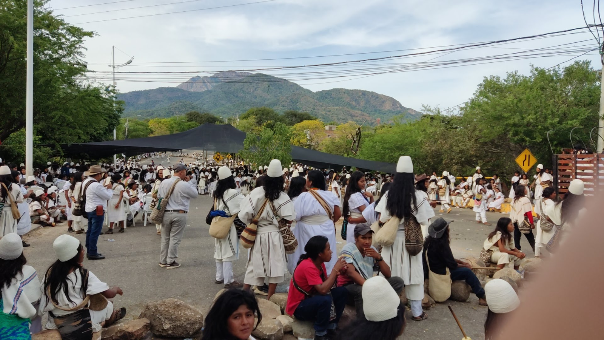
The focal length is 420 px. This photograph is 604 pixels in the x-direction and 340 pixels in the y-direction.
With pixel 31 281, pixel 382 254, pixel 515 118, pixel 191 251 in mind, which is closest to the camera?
pixel 31 281

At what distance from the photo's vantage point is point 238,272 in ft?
23.7

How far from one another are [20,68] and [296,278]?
19259 millimetres

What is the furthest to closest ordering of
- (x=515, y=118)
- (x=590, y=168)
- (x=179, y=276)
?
1. (x=515, y=118)
2. (x=590, y=168)
3. (x=179, y=276)

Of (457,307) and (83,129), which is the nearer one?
(457,307)

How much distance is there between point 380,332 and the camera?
275 centimetres

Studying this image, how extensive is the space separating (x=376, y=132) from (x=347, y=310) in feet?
141

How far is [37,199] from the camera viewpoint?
37.7ft

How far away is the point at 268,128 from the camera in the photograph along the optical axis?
22625 mm

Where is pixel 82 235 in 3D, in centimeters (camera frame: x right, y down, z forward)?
(-532, 160, 1012)

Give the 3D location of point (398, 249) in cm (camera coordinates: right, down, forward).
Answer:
(118, 98, 512)

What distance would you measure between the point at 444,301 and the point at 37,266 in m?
6.80

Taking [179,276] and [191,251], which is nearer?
[179,276]

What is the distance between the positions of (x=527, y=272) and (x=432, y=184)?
11591 millimetres

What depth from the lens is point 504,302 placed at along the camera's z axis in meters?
3.05

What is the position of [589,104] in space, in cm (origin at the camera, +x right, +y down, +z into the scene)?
(1406, -320, 2039)

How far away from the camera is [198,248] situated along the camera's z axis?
9.04 m

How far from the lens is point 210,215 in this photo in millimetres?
6289

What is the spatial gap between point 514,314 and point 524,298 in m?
0.03

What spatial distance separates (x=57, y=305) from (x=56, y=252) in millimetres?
485

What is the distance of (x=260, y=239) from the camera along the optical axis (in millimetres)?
5422

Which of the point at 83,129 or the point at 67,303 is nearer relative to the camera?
the point at 67,303

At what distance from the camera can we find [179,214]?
7.00m
